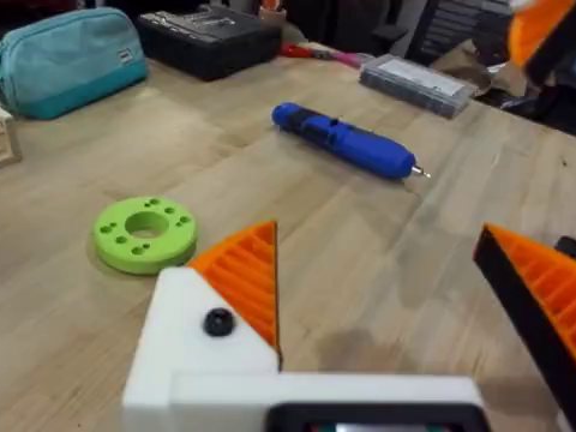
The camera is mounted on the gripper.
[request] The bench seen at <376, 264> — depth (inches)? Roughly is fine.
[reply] It's 17 in away.
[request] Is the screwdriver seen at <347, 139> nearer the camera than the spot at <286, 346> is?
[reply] Nope.
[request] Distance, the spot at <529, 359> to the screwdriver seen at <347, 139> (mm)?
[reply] 317 mm or so.
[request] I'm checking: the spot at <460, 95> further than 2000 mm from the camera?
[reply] Nope.
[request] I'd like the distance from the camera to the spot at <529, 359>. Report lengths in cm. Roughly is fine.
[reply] Maybe 38 cm.
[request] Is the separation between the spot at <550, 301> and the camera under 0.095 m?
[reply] Nope.
